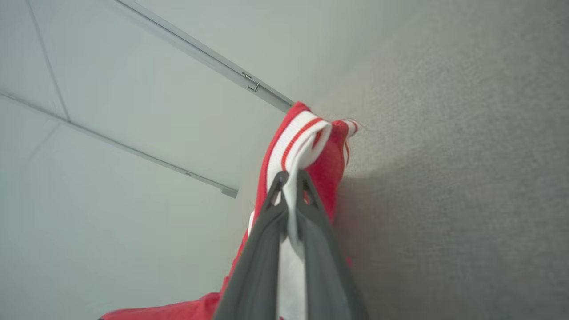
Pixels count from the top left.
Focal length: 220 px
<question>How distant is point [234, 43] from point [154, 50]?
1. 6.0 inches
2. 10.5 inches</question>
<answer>2</answer>
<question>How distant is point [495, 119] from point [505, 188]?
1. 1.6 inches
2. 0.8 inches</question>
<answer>1</answer>
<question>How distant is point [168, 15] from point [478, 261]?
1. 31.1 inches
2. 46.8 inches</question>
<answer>1</answer>
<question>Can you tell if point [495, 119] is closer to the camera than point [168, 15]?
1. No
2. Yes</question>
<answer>2</answer>
